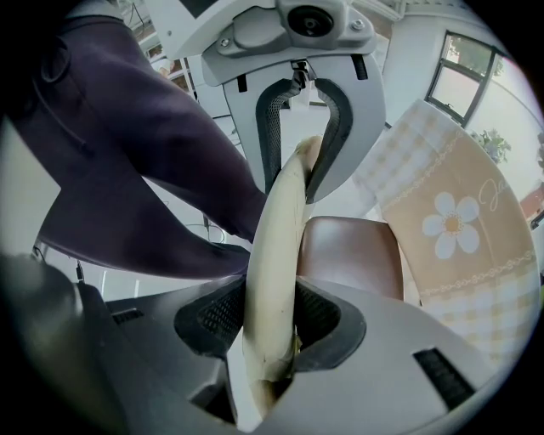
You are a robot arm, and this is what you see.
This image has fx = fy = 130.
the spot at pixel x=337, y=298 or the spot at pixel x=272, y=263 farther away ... The spot at pixel x=272, y=263.
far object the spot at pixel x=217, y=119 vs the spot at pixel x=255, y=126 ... The spot at pixel x=217, y=119.
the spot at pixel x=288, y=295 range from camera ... 3 inches.
